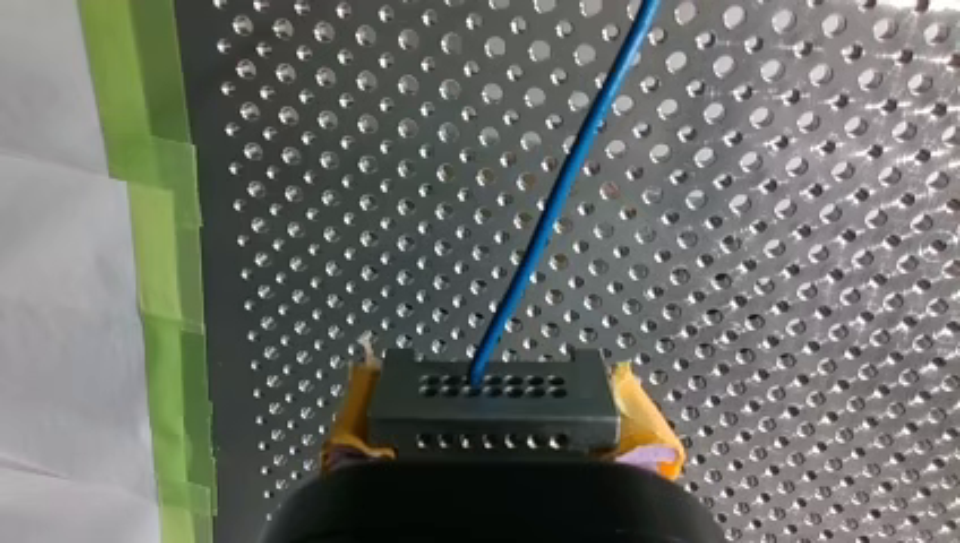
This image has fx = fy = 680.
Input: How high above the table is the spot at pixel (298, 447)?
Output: about 0.000 meters
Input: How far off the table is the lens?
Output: about 0.321 meters
